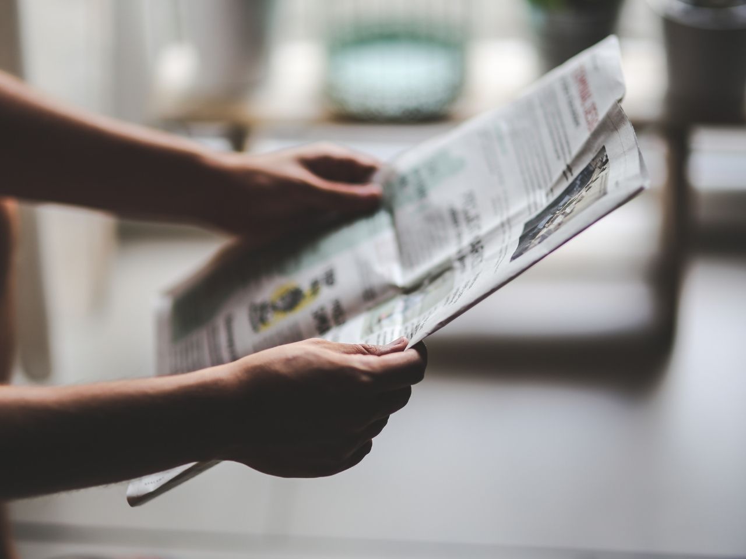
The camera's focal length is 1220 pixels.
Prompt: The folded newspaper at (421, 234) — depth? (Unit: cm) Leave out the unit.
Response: 95.9

